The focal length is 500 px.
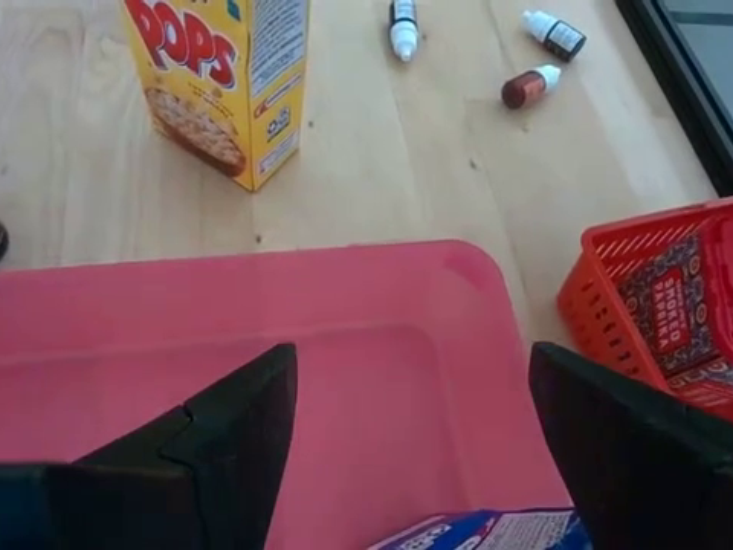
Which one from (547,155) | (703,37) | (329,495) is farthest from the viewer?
(703,37)

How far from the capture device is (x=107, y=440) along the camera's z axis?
20.6 cm

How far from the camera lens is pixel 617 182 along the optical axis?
1.042 feet

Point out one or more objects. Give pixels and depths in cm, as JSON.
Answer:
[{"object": "pink tray", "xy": [148, 336], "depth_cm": 22.4}]

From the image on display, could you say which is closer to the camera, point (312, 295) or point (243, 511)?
point (243, 511)

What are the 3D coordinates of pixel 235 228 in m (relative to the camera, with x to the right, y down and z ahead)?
(-0.069, -0.024, 0.260)

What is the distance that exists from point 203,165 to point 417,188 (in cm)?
12.1

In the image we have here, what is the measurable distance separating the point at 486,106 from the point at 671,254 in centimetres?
15.8

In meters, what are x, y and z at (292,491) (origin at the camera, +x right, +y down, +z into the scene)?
(-0.032, 0.092, 0.209)

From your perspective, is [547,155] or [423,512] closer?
[423,512]

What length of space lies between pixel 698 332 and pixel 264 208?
0.684 ft

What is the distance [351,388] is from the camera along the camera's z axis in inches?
9.11

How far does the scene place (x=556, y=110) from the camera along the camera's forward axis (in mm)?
337

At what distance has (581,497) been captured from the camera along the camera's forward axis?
0.09m

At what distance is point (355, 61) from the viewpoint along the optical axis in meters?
0.33

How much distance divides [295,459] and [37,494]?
191mm

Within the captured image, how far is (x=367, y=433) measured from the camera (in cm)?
22.4

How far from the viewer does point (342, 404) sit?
22.8cm
